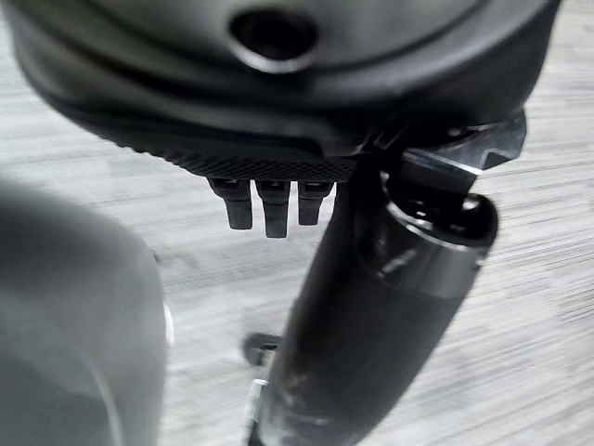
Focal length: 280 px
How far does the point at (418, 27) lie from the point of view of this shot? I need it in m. approx. 0.041 m
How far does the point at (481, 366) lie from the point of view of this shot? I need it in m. approx. 0.721 m
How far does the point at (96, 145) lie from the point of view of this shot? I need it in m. approx. 0.572 m
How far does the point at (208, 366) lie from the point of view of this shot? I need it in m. approx. 0.585 m
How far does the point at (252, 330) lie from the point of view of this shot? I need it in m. approx. 0.605 m
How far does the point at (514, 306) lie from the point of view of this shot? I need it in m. approx. 0.753 m
